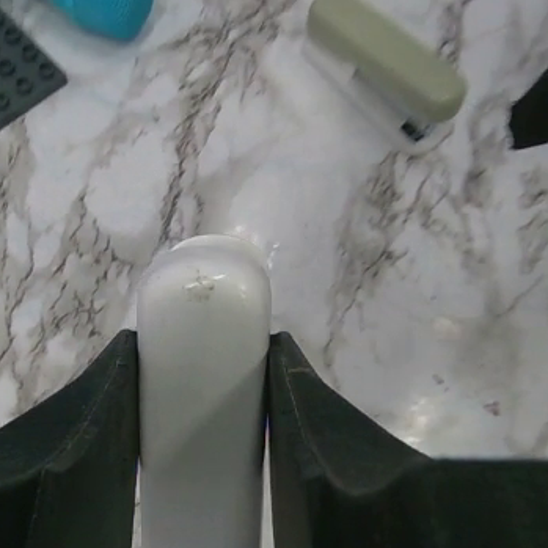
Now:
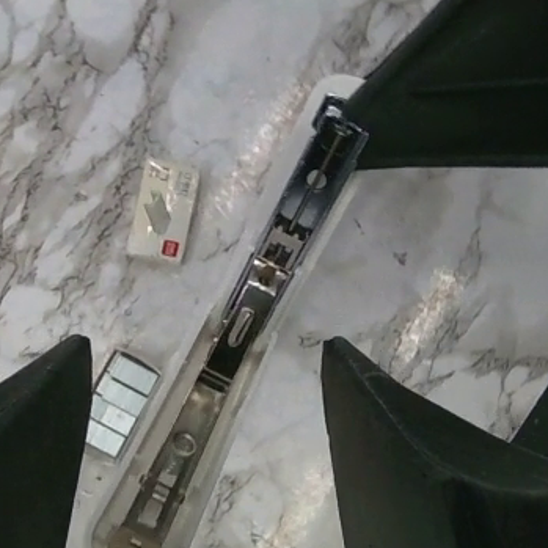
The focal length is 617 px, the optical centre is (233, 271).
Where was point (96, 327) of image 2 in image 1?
out of view
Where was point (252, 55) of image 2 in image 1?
[287, 224]
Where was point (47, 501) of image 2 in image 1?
on the gripper
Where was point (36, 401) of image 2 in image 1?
on the gripper
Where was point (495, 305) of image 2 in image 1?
out of view
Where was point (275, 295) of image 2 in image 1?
moved
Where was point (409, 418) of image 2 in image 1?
on the gripper
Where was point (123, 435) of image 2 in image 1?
out of view
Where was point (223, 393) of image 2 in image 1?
moved
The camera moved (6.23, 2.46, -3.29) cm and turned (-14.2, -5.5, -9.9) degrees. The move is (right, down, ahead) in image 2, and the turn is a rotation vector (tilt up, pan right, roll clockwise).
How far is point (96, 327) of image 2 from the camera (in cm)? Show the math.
In image 1: out of view, so can't triangulate
Estimated depth ≈ 34.0 cm
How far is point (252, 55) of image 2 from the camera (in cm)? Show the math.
In image 1: (287, 224)
Lens distortion: small
With the camera's turn undone = (287, 224) rotated by (14.2, 5.5, 9.9) degrees = (373, 79)
Shift in x = 373 - 252 = 121 px
Pixels from centre = 373 - 233 = 140 px
Depth = (focal length · move right - pixels from centre · move ahead) / shift = (617 · 6.23 - 140 · (-3.29)) / 121 = (3843.91 - (-460.6)) / 121 = 4304.51 / 121 = 35.6 cm
